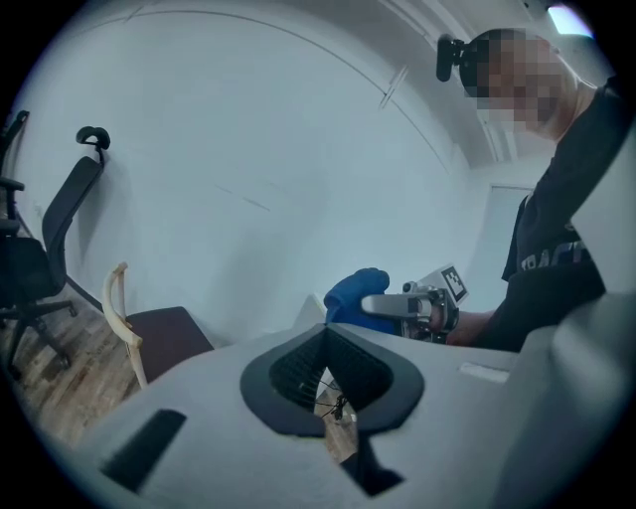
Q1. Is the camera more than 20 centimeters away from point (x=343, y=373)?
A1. nope

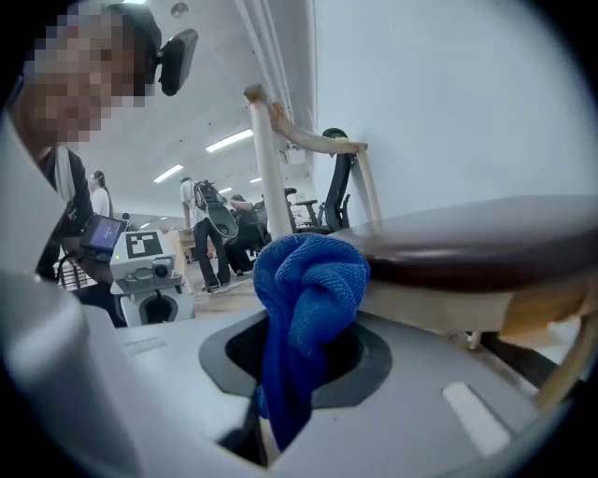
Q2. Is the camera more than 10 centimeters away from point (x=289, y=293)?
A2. nope

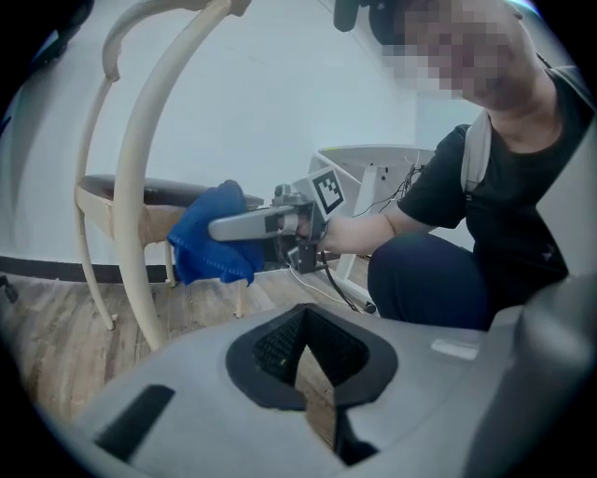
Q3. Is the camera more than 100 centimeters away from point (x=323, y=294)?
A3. nope

